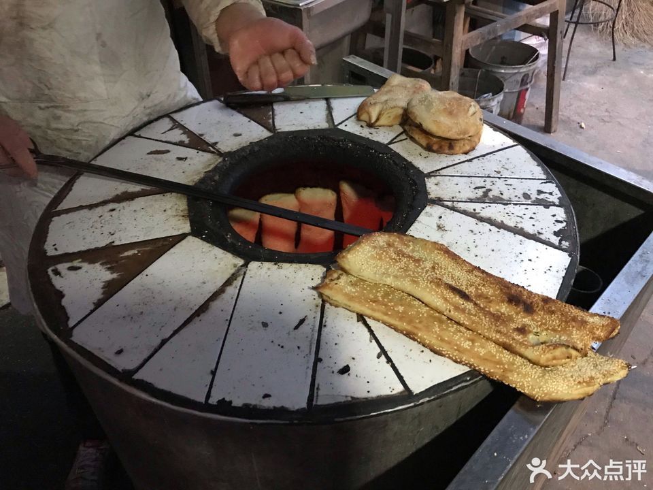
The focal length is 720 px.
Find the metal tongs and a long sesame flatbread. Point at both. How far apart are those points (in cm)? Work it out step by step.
Metal tongs: at (196, 192), depth ≈ 107.1 cm
Long sesame flatbread: at (469, 341), depth ≈ 90.0 cm
Difference across the image ≈ 41.9 cm
Depth difference = 107.1 - 90.0 = 17.1 cm
Total distance = sqrt(difference across the image^2 + depth difference^2) = sqrt(41.9^2 + 17.1^2) = 45.3 cm
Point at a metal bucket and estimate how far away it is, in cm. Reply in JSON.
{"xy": [509, 71], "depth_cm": 225.7}
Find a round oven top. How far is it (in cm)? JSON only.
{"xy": [258, 297], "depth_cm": 95.3}
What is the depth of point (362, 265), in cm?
94.9
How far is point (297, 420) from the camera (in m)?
0.846
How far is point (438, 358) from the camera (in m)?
0.903
